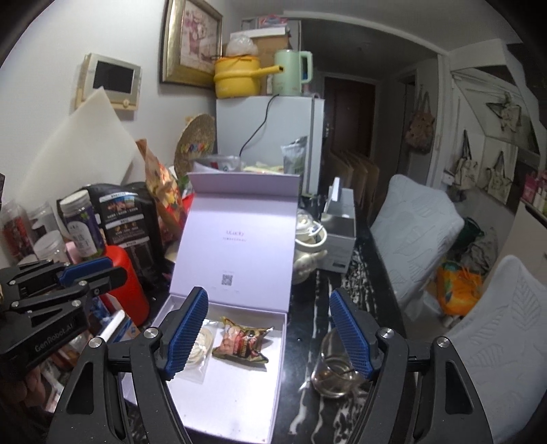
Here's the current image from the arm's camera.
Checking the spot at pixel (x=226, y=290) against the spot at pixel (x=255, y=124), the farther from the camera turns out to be the spot at pixel (x=255, y=124).
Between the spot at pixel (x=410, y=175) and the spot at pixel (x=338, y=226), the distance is 2127 mm.
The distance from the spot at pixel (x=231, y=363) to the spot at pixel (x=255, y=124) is 926 mm.
